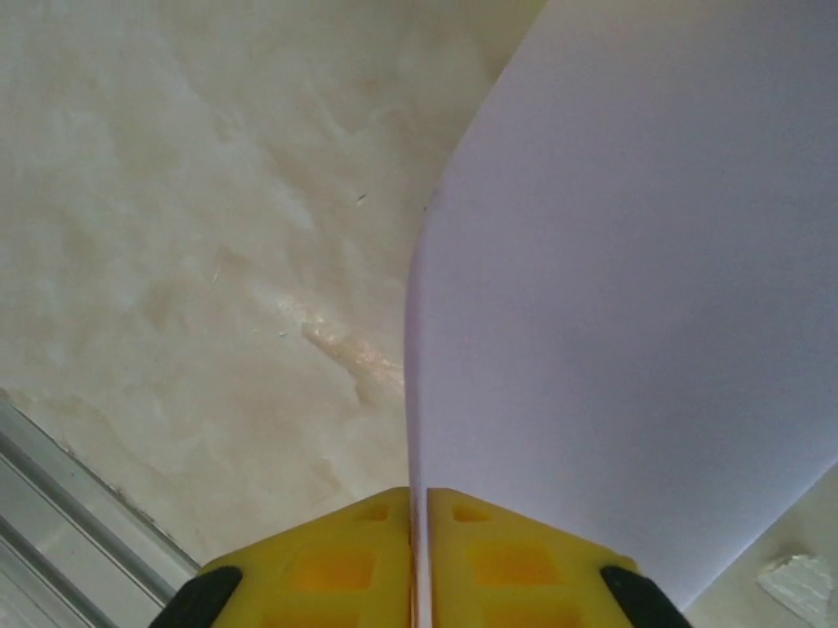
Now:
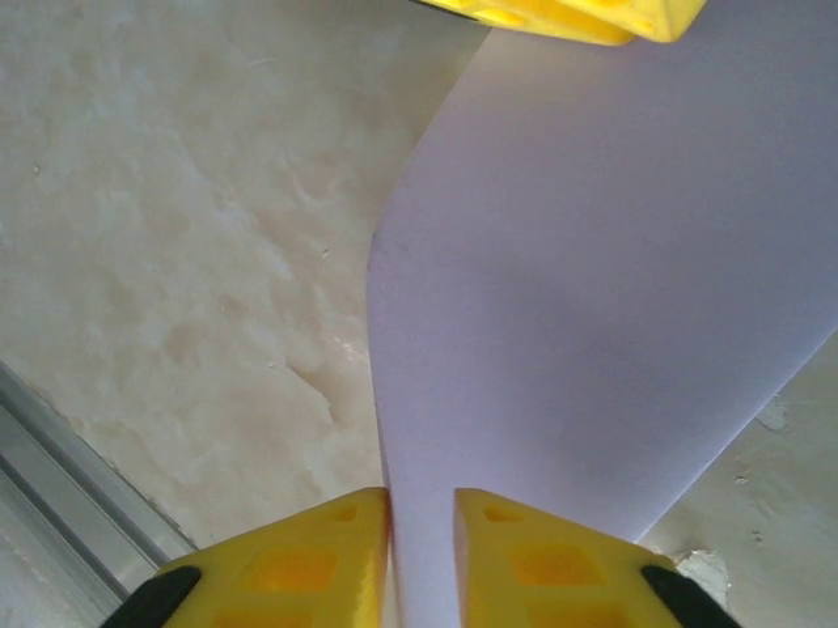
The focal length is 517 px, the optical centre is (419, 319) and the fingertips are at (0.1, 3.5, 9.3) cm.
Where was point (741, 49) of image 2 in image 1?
out of view
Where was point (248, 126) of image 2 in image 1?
[263, 36]
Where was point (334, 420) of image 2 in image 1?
[361, 401]
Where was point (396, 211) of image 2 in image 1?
[465, 162]
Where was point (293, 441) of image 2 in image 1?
[307, 425]
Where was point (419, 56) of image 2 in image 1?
out of view
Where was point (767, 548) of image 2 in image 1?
out of view
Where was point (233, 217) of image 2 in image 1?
[239, 151]
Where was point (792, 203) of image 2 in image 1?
out of view
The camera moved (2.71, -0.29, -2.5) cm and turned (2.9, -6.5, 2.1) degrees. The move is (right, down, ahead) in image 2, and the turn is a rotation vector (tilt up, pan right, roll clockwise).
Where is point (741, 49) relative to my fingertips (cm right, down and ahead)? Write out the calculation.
Same point in image 1: out of view, so can't triangulate
Depth: about 10.6 cm
Right of the camera = (x - centre x) * depth / focal length = (741 - 419) * 10.6 / 517 = 6.6 cm
Down from the camera = (y - centre y) * depth / focal length = (49 - 319) * 10.6 / 517 = -5.5 cm
From the fingertips = (right, down, depth) - fingertips = (6.6, -5.5, 10.6) - (0.1, 3.5, 9.3) = (6.5, -9.0, 1.3) cm
If I closed now, would that point be between the fingertips? no
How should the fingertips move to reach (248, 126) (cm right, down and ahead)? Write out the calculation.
Same point in image 1: (263, 36)
Lens distortion: small
Without the rotation = (263, 36) rotated by (-2.9, 6.5, -2.1) degrees = (319, 81)
Parallax in x = 319 - 248 = 71 px
Pixels from centre = 319 - 419 = -100 px
Depth = (focal length * move right - pixels from centre * move ahead) / parallax = (517 * 2.71 - (-100) * (-2.5)) / 71 = (1401.07 - 250) / 71 = 1151.07 / 71 = 16.2 cm
Right of the camera = (x - centre x) * depth / focal length = (248 - 419) * 16.2 / 517 = -5.4 cm
Down from the camera = (y - centre y) * depth / focal length = (126 - 319) * 16.2 / 517 = -6.0 cm
From the fingertips = (right, down, depth) - fingertips = (-5.4, -6.0, 16.2) - (0.1, 3.5, 9.3) = (-5.5, -9.5, 6.9) cm
If I closed now, would that point be between the fingertips? no
